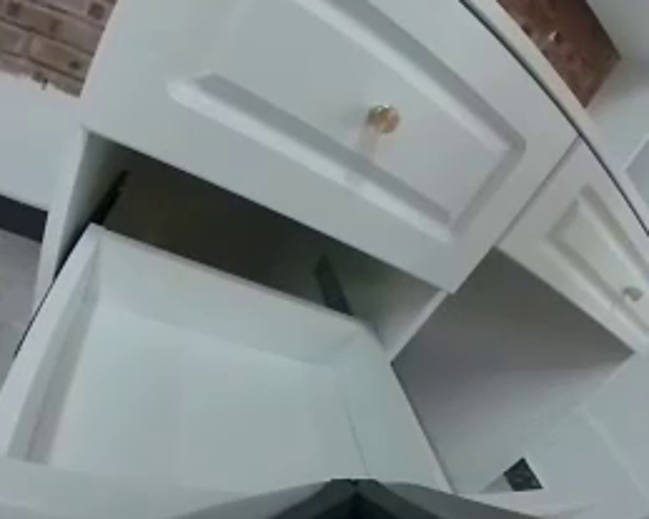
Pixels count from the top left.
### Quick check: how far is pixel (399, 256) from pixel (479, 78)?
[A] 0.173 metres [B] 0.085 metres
A

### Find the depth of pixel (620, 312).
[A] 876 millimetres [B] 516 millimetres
B

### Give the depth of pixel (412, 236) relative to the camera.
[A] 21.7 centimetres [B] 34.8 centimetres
B

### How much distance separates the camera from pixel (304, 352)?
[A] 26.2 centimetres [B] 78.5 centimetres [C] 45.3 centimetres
C

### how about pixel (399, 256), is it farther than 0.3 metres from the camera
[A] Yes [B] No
A

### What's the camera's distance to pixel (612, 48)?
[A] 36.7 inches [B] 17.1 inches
A

